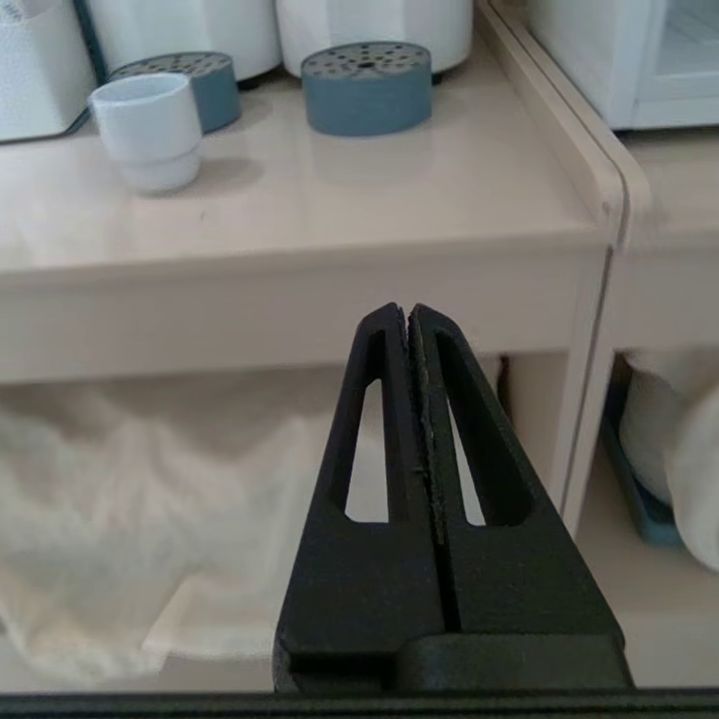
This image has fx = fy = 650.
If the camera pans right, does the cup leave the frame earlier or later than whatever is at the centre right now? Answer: Earlier
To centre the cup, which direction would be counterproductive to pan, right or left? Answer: Right
